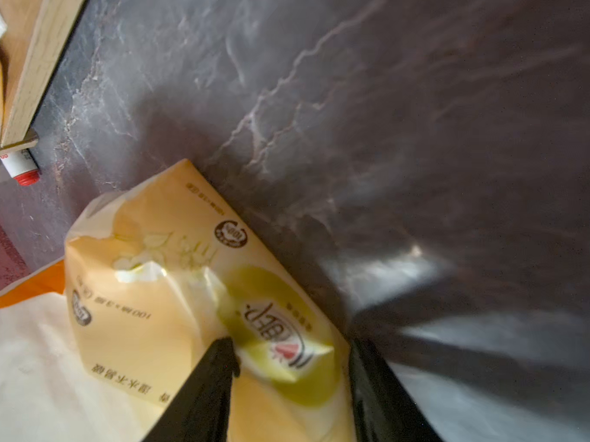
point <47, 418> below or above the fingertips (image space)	below
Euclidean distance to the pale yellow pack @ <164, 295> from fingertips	1.7in
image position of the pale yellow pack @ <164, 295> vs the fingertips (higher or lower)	higher
